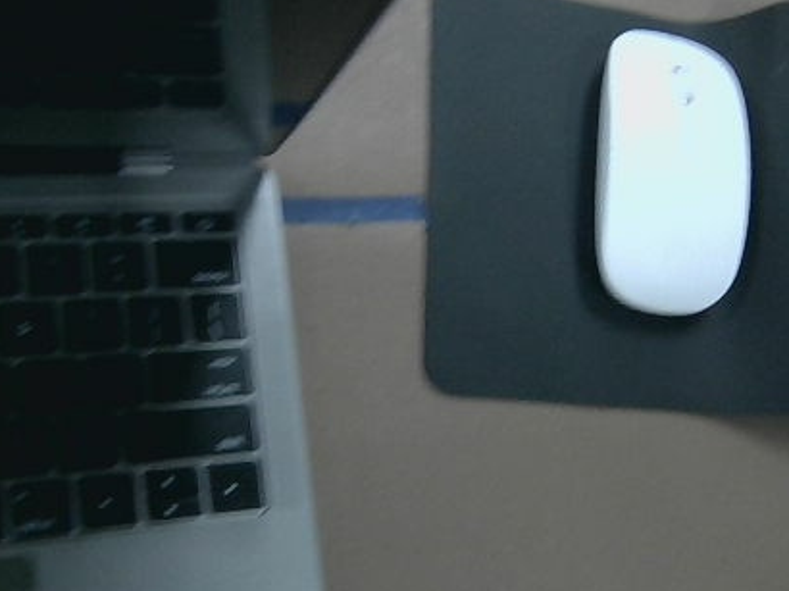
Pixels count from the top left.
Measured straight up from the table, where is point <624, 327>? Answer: 0.000 m
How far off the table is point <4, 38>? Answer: 0.095 m
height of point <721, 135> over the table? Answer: 0.025 m
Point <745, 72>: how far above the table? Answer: 0.016 m
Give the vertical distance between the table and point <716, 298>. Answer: 0.015 m
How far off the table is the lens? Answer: 0.302 m
